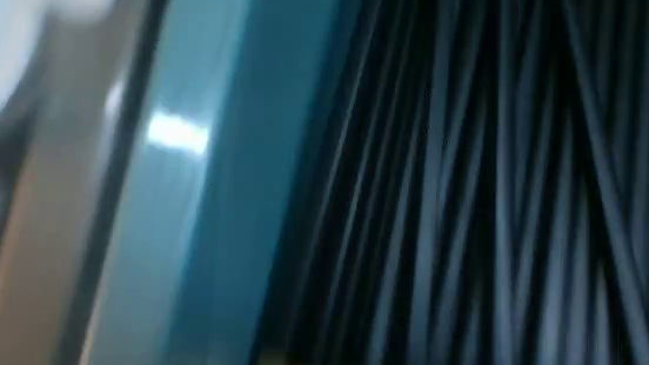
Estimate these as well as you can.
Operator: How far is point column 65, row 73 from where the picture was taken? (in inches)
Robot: Roughly 7.5 in from the viewpoint.
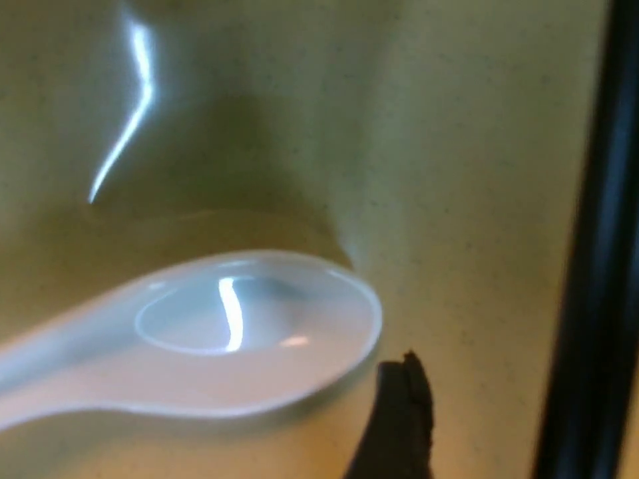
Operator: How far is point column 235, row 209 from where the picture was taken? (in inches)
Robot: Roughly 6.2 in from the viewpoint.
